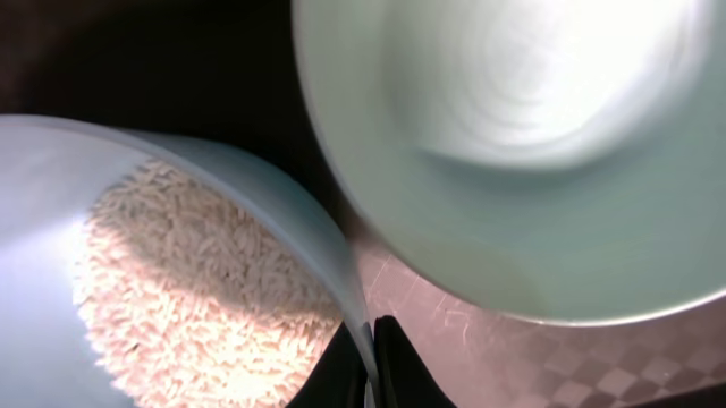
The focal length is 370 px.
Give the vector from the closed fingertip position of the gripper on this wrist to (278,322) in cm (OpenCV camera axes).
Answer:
(-2.8, 0.6, 2.8)

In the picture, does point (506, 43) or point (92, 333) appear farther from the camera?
point (92, 333)

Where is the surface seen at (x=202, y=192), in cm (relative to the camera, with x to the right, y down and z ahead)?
(-5.1, -0.4, 11.5)

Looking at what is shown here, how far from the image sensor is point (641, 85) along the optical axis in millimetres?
109

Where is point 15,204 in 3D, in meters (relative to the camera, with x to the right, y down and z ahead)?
(-0.099, 0.000, 0.103)

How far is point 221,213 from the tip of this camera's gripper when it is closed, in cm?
5.9

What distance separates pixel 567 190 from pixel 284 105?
0.292 feet

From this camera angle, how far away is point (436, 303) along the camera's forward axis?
131mm

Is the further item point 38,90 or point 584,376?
point 584,376

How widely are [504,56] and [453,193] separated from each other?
4.2 cm

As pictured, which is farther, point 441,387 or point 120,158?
point 441,387

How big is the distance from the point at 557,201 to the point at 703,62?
2.30 inches

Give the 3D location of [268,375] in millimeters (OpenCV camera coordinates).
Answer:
(-34, 59, 127)

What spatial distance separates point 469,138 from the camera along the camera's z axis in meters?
0.113

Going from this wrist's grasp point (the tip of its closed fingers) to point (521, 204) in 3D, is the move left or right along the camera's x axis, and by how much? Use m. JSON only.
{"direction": "right", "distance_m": 0.048}

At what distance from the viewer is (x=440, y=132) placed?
4.41 inches

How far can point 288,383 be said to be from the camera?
0.417 feet

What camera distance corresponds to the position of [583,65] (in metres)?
0.106

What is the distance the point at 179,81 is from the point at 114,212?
0.155 ft

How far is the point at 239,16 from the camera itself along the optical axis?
10.2 centimetres

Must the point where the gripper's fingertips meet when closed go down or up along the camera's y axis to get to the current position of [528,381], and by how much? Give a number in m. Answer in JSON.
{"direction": "down", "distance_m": 0.035}

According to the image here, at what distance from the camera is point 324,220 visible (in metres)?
0.115

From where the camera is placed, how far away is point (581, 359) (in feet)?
0.461

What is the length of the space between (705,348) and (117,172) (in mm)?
217

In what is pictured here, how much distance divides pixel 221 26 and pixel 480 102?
77mm
